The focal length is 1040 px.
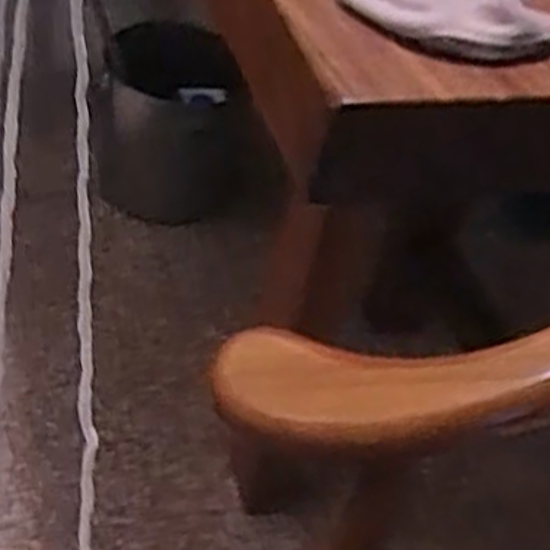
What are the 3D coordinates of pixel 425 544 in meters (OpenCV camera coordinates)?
(0.182, 0.331, 1.310)

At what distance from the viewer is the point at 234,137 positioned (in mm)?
1656

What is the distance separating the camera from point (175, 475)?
51.87 inches

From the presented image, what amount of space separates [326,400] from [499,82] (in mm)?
182

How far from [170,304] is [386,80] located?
1070mm

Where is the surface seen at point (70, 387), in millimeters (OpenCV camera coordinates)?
(-276, 152, 1380)

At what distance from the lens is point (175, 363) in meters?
1.475

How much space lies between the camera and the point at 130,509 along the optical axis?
1245mm

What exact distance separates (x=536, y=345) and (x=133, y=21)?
1.523 meters

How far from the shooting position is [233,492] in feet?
4.269

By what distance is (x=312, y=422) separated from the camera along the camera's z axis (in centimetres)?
49.7

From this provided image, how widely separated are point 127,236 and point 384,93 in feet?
4.060

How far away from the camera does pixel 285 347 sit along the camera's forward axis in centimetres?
52.8

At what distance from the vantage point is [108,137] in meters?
1.743

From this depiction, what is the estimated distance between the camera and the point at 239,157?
1.670m

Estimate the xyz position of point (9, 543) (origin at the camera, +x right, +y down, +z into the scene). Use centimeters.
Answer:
(-31.6, 32.0, 121.0)
